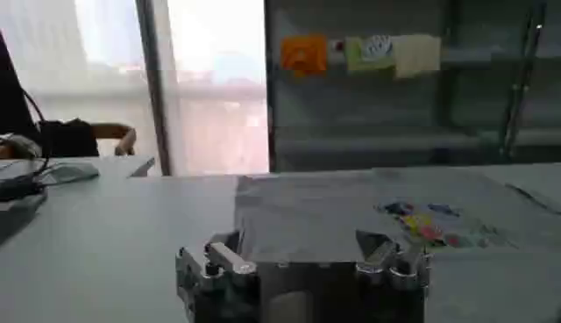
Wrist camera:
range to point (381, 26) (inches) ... 58
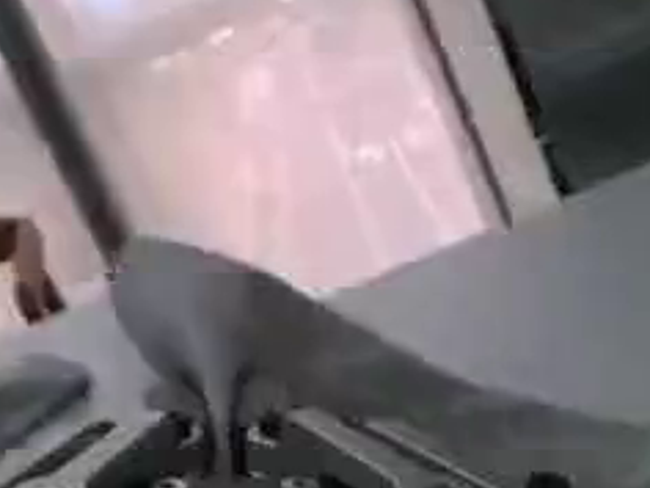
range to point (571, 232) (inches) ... 23
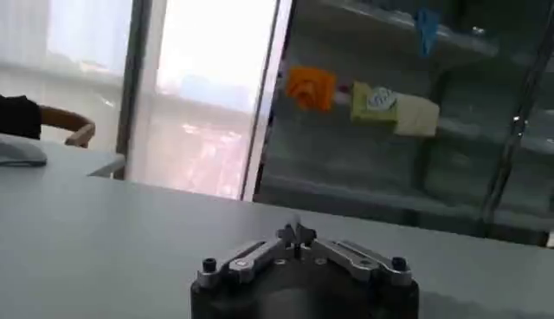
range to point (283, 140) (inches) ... 57
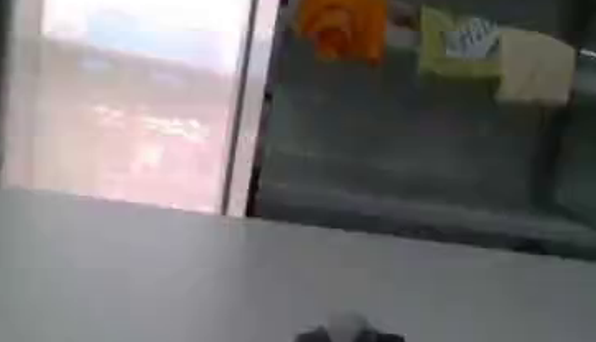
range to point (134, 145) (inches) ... 65
